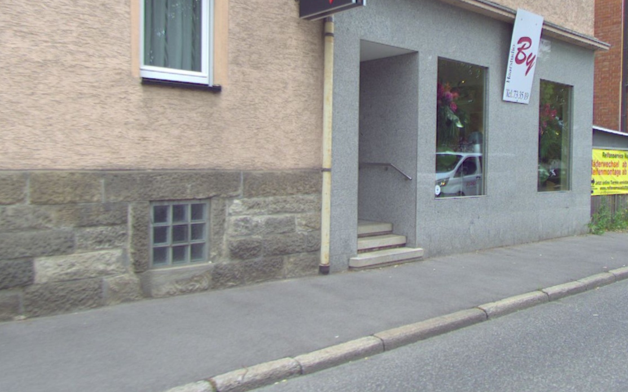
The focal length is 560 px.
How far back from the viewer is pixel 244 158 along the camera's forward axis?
6212mm

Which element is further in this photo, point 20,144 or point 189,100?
point 189,100

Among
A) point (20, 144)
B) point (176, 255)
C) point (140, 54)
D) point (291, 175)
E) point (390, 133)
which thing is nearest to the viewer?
point (20, 144)

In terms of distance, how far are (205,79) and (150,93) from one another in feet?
2.51

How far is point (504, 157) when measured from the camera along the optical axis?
31.8 ft

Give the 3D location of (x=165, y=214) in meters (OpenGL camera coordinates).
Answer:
(-1.51, -0.18, -5.67)

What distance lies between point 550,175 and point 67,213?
9118mm

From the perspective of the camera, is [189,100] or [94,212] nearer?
[94,212]

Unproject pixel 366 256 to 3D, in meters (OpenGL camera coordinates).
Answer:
(0.68, -0.75, -7.33)

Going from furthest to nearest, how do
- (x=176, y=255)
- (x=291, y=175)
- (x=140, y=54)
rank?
(x=291, y=175) > (x=176, y=255) > (x=140, y=54)

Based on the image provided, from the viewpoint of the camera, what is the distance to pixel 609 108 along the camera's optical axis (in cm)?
1504

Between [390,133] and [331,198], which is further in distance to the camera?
[390,133]

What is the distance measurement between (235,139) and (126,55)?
1.43m

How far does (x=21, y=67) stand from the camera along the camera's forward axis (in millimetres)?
4700

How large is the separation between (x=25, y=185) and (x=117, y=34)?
158 centimetres

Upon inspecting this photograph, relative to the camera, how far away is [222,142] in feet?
19.8

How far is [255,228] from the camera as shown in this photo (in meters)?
6.30

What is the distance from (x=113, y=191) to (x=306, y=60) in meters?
2.79

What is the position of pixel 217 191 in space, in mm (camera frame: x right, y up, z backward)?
(-1031, 46, -5948)

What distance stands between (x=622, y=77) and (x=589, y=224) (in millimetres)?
5161

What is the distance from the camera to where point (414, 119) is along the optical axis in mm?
8164

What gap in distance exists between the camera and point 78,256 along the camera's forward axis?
506 cm

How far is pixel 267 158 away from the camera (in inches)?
253
